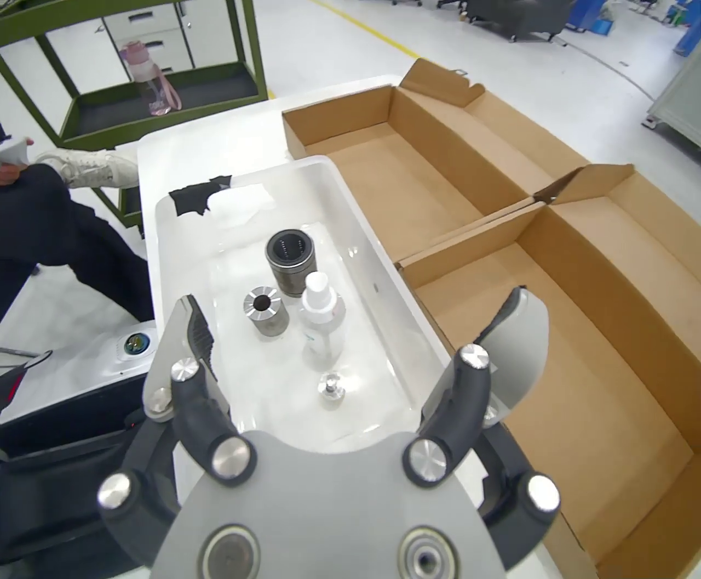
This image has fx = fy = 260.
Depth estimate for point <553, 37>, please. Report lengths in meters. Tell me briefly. The estimated depth of point <553, 37> from the camera is 2.537 m.
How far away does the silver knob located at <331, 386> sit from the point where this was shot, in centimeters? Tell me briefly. The distance between the lens and the silver knob located at <331, 386> is 25.0 cm.
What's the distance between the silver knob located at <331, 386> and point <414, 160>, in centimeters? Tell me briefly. The straight-line distance between the silver knob located at <331, 386> and point <414, 160> is 38.1 cm.
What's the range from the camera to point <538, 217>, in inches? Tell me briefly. The depth of point <538, 217> is 12.4 in.
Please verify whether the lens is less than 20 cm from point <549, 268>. no
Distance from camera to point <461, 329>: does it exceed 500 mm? no
